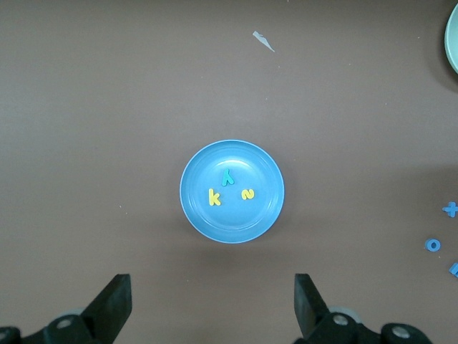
The off-center distance of the blue plate seen at x=231, y=185 from the gripper centerline is 10 mm to the right.
Only counting the approach direction, the blue plate seen at x=231, y=185 is forward of the fingertip plane by 381 mm.
Viewed through the wrist-mounted camera, the blue plate seen at x=231, y=185 is displaced vertically from the gripper's boresight by 8 mm up.
